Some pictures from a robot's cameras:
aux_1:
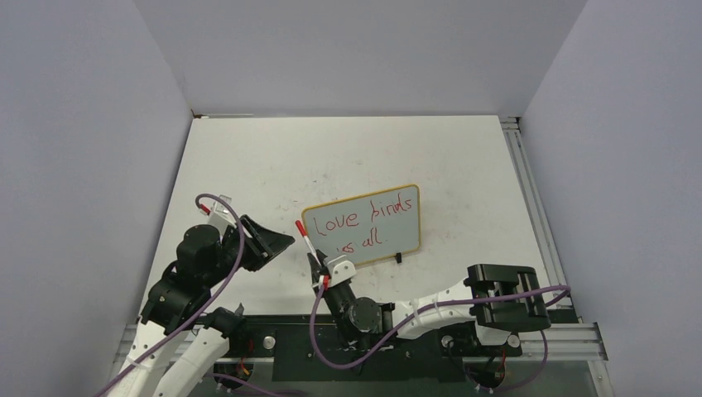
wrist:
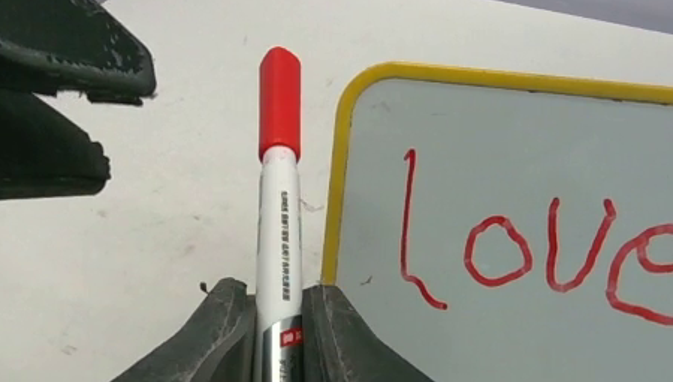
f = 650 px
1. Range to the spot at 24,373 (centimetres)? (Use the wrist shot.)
36.8
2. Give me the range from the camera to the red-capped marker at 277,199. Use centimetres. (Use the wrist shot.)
15.0
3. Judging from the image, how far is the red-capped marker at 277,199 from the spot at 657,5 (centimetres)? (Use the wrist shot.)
65.7
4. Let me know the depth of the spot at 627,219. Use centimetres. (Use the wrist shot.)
23.3
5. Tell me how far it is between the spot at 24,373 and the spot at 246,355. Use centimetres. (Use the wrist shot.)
31.5
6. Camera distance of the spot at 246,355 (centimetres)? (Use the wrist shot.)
11.4
